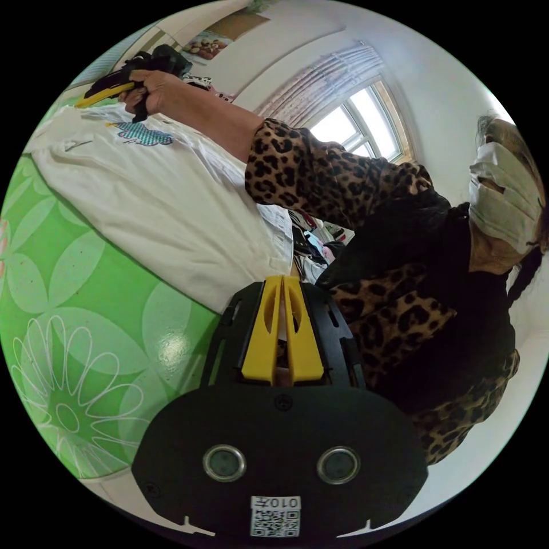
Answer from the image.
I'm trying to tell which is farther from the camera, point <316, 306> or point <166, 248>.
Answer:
point <166, 248>
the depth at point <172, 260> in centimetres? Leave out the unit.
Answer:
12
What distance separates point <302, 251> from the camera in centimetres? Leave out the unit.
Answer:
118
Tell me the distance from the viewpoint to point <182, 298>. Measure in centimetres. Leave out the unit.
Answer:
12
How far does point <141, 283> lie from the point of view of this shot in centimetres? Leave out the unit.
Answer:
9
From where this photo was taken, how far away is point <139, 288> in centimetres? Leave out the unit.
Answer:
9
